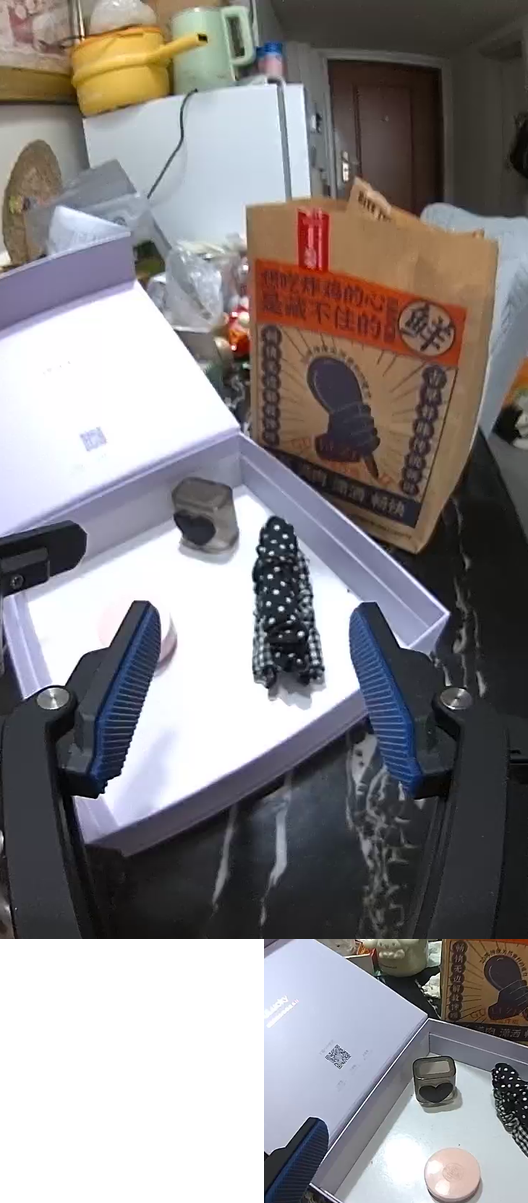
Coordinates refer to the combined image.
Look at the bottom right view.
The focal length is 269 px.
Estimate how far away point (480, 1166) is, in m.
0.241
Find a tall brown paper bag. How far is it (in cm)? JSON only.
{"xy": [517, 975], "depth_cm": 27.1}
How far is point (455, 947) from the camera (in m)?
0.253
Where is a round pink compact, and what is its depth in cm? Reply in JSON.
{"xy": [453, 1177], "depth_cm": 21.3}
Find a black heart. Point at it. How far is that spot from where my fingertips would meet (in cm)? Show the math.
Where the fingertips would meet: pixel (434, 1113), depth ≈ 13.1 cm
Black heart: pixel (436, 1093), depth ≈ 27.8 cm
Ahead = object depth - fingertip depth = 27.8 - 13.1 = 14.7 cm
Right of the fingertips ≈ 0.2 cm
Down from the fingertips ≈ 1.7 cm
Total distance = √(ahead² + right² + down²) = √(14.7² + 0.2² + 1.7²) = 14.8 cm
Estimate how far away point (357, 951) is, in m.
0.416
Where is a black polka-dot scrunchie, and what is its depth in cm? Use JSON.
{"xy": [519, 1110], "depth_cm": 24.4}
